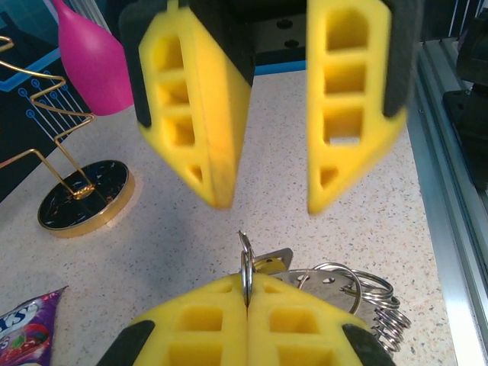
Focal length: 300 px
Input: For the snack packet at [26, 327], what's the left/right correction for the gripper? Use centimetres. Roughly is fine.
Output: 24 cm left.
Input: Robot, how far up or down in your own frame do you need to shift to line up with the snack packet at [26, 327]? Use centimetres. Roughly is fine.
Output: 21 cm down.
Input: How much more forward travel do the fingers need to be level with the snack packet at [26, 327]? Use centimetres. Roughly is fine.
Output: About 14 cm.
